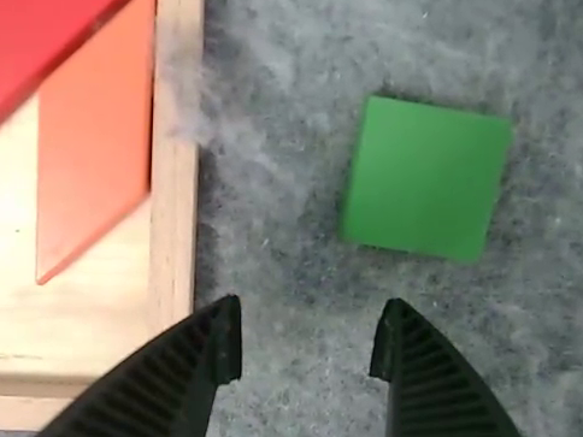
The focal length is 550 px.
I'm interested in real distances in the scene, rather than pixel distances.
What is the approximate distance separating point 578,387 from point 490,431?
0.090 meters

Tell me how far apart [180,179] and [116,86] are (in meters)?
0.028

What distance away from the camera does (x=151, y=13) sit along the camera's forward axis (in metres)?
0.131

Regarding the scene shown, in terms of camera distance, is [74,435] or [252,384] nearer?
[74,435]

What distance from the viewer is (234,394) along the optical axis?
6.13 inches

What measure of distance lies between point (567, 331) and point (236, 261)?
9.6 cm

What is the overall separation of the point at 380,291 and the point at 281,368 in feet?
0.117

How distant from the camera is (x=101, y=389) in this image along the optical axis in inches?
3.65

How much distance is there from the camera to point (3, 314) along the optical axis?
14.7 cm

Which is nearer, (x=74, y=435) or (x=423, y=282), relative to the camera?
(x=74, y=435)

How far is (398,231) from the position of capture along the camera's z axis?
142 mm

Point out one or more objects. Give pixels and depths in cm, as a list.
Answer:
- green square [428, 177]: 14.1 cm

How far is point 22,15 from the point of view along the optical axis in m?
0.130

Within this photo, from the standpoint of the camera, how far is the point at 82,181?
0.138 m

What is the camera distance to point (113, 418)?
0.088 meters

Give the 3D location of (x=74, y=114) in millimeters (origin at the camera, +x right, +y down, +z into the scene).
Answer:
(-54, -26, 135)

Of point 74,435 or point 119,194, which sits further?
point 119,194

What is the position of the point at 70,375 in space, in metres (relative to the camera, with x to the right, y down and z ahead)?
(-0.062, 0.044, 0.151)
